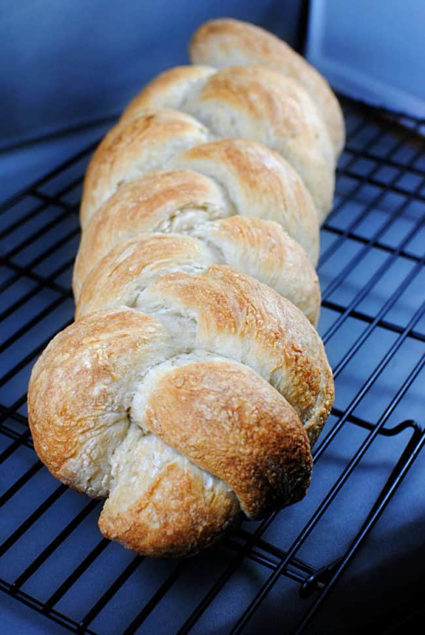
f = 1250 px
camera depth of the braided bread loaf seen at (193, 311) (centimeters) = 57.7
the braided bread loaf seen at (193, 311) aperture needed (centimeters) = 11.3
